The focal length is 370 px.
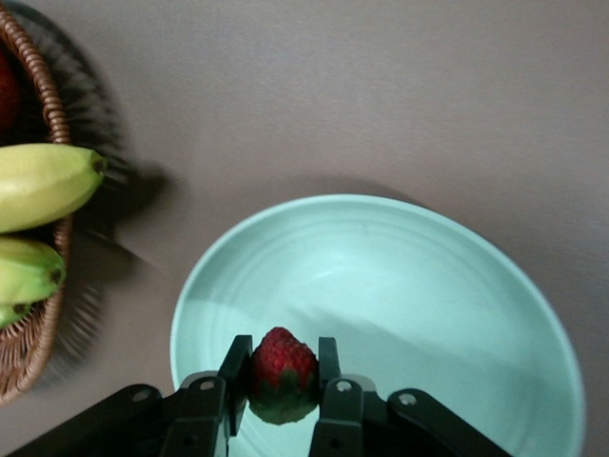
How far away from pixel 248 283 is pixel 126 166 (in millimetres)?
104

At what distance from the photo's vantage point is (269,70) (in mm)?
187

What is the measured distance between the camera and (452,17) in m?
0.161

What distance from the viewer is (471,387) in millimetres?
185

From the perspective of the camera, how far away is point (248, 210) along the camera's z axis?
20.5 cm

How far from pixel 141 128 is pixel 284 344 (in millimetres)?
153

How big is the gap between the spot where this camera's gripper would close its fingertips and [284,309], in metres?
0.045

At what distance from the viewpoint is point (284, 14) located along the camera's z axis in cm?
18.0

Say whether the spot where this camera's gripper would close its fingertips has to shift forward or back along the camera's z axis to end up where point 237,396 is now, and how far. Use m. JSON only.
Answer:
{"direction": "back", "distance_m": 0.035}

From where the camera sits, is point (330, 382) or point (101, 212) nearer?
point (330, 382)

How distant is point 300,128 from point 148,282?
13.7cm

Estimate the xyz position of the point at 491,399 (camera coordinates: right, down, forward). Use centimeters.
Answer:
(9.1, 8.3, 18.1)

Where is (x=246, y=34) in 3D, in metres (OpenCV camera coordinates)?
(-0.031, -0.101, 0.187)

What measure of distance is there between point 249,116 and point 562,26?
5.69 inches

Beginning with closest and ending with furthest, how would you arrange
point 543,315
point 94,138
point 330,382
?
point 330,382, point 543,315, point 94,138

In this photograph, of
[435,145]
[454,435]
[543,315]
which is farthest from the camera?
[435,145]

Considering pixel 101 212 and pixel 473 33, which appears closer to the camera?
pixel 473 33

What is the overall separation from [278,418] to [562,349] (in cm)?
11.8

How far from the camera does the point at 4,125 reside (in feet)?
0.661

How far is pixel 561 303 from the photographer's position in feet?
0.561

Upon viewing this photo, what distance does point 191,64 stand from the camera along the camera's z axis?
7.78 inches

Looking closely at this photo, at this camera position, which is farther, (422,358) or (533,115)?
(422,358)

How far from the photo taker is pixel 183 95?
202mm

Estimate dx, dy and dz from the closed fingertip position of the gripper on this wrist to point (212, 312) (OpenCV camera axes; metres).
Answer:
(-0.043, -0.017, 0.043)

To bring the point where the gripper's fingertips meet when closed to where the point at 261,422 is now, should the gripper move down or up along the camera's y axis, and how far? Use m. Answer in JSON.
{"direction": "down", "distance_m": 0.052}

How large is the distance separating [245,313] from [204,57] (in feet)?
0.464

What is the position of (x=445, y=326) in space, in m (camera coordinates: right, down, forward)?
(0.069, 0.047, 0.183)
